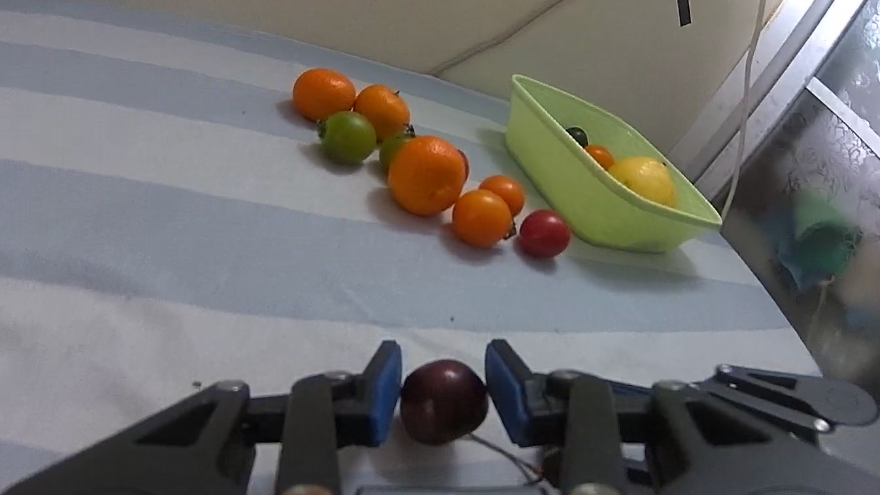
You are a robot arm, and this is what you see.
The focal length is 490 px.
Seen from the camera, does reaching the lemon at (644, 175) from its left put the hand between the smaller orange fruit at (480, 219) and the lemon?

yes

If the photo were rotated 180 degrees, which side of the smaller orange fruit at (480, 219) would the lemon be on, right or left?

left

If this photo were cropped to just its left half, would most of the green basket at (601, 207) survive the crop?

no

